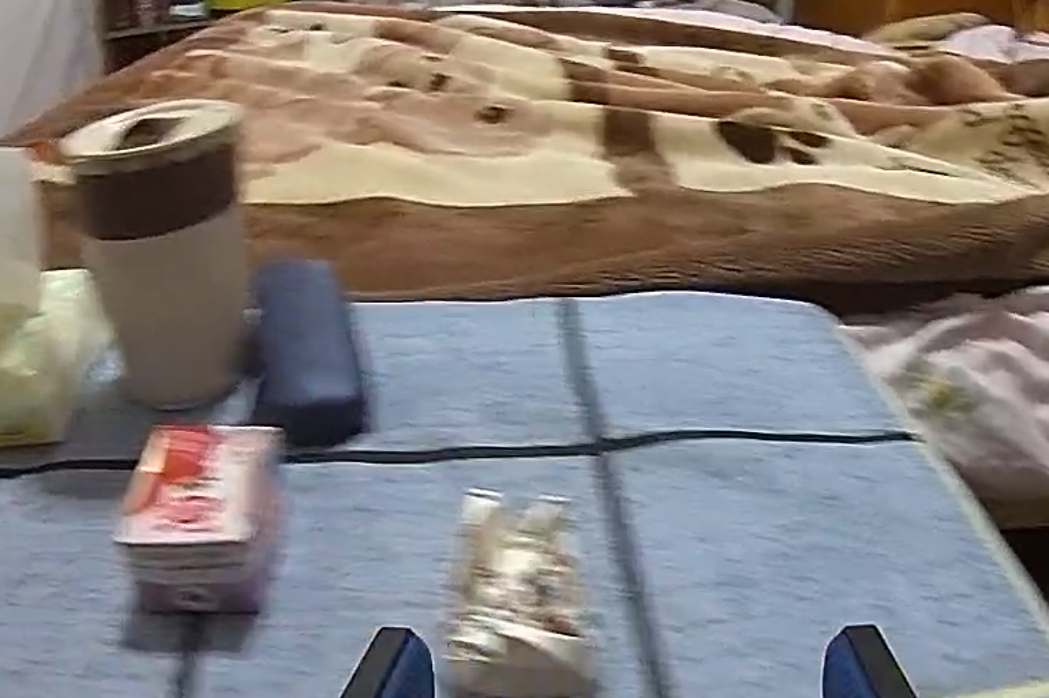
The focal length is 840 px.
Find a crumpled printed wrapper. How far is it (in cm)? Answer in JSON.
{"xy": [519, 601], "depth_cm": 26.2}
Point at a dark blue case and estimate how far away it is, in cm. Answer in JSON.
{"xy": [310, 349], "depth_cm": 37.5}
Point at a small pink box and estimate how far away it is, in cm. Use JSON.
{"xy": [202, 514], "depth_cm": 26.4}
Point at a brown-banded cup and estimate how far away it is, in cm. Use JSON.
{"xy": [168, 261], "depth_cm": 32.5}
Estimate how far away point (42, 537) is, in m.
0.285
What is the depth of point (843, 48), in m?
1.448
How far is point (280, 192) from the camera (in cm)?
70.2
